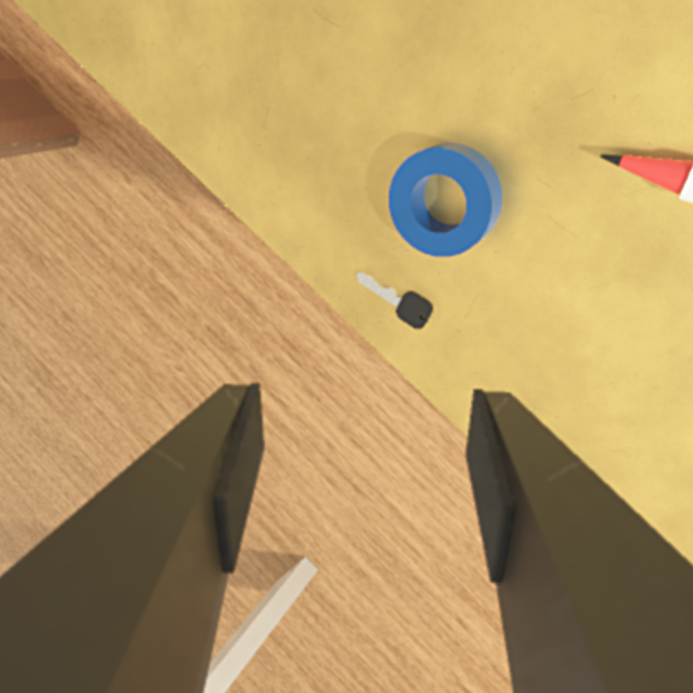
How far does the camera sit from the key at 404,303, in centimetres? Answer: 37.9cm
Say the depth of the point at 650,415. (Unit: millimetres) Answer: 334mm
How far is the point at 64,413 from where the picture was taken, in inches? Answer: 76.3in
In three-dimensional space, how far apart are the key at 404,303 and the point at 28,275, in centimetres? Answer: 166.1cm
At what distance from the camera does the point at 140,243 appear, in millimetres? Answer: 1450mm
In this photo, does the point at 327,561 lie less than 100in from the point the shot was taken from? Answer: yes
